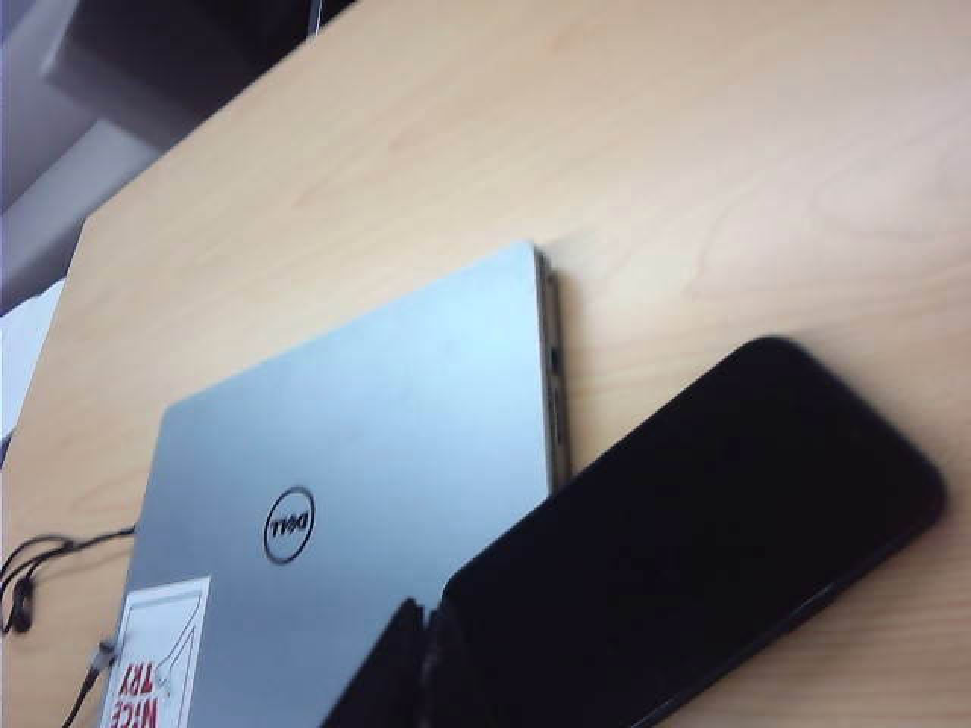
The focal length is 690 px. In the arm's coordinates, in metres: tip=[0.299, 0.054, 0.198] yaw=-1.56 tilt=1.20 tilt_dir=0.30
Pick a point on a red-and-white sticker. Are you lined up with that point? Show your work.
Red-and-white sticker: pixel (153, 674)
Where the gripper would land if lowered vertically: (792, 725)
Error right in the picture ≈ -0.333 m
Error up in the picture ≈ 0.034 m
Picture right, in the arm's axes = (cos(yaw), sin(yaw)) = (cos(-1.56), sin(-1.56)) = (0.011, -1.000)
Picture up, in the arm's axes = (-sin(yaw), cos(yaw)) = (1.000, 0.011)
Move = error right × picture right + error up × picture up = -0.333 × (0.011, -1.000) + 0.034 × (1.000, 0.011) = (0.030, 0.333) m
New position = tip + move = (0.299, 0.054) + (0.030, 0.333) = (0.329, 0.387) m
Length of the move = √(0.030² + 0.333²) = 0.334 m
Lined up (within 0.02 m)? 0.334 ≥ 0.02, so no
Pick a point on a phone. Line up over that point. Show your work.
Phone: pixel (766, 489)
Where the gripper would land if lowered vertically: (792, 725)
Error right in the picture ≈ 0.011 m (measured in the arm's xy plane; from this camera angle, the point appears left of the landing spot)
Error up in the picture ≈ 0.067 m
Picture right, in the arm's axes = (cos(yaw), sin(yaw)) = (cos(-1.56), sin(-1.56)) = (0.011, -1.000)
Picture up, in the arm's axes = (-sin(yaw), cos(yaw)) = (1.000, 0.011)
Move = error right × picture right + error up × picture up = 0.011 × (0.011, -1.000) + 0.067 × (1.000, 0.011) = (0.067, -0.010) m
New position = tip + move = (0.299, 0.054) + (0.067, -0.010) = (0.366, 0.044) m
Length of the move = √(0.067² + (-0.010)²) = 0.068 m
Lined up already (within 0.02 m)? 0.068 ≥ 0.02, so no
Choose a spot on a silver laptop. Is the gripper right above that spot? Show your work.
Silver laptop: pixel (325, 484)
Where the gripper would land if lowered vertically: (792, 725)
Error right in the picture ≈ -0.203 m
Error up in the picture ≈ 0.113 m
Picture right, in the arm's axes = (cos(yaw), sin(yaw)) = (cos(-1.56), sin(-1.56)) = (0.011, -1.000)
Picture up, in the arm's axes = (-sin(yaw), cos(yaw)) = (1.000, 0.011)
Move = error right × picture right + error up × picture up = -0.203 × (0.011, -1.000) + 0.113 × (1.000, 0.011) = (0.111, 0.204) m
New position = tip + move = (0.299, 0.054) + (0.111, 0.204) = (0.410, 0.258) m
Length of the move = √(0.111² + 0.204²) = 0.232 m
Lined up (within 0.02 m)? 0.232 ≥ 0.02, so no
